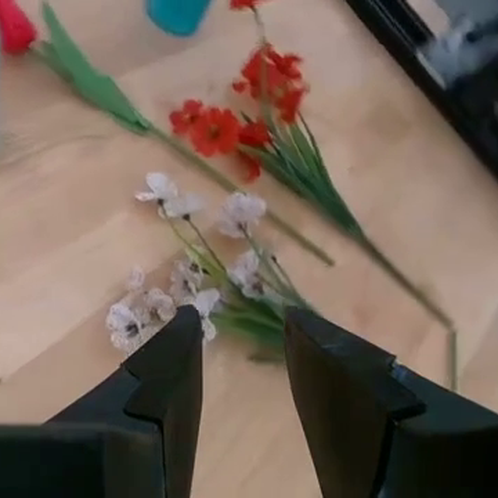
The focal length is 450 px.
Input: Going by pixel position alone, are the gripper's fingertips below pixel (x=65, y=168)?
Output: Yes.
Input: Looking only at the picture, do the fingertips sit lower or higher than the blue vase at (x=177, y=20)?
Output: In the picture, the fingertips appear lower than the blue vase at (x=177, y=20).
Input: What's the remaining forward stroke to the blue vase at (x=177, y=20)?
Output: It's 33.4 centimetres.
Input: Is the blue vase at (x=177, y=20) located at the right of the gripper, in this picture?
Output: no
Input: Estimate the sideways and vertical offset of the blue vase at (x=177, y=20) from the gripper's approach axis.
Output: Move 3.0 centimetres to the left and 11.4 centimetres up.
